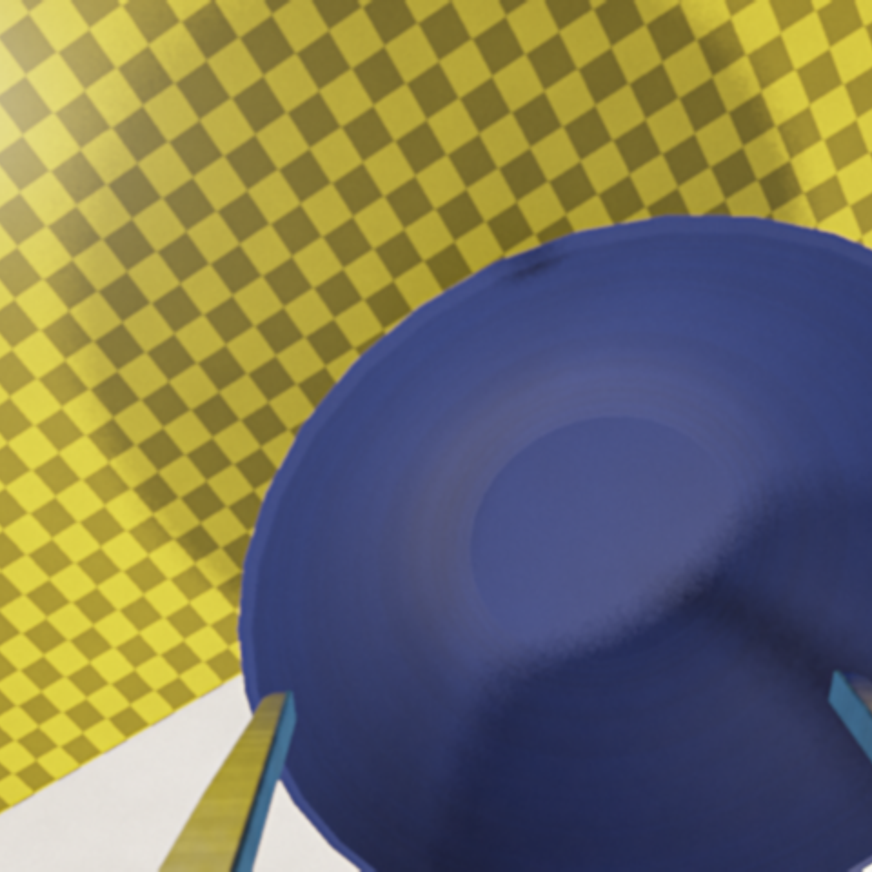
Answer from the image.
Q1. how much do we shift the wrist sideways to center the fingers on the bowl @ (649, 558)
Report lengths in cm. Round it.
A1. 4 centimeters to the right

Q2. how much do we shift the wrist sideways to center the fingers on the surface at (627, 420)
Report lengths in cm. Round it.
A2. 3 centimeters to the right

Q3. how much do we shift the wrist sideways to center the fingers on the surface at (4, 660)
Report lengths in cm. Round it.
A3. 15 centimeters to the left

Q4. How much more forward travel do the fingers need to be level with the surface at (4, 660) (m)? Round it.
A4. ~0.09 meters

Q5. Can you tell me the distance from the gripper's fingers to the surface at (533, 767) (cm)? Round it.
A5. ~12 centimeters

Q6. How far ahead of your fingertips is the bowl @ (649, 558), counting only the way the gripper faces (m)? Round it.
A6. ~0.09 meters

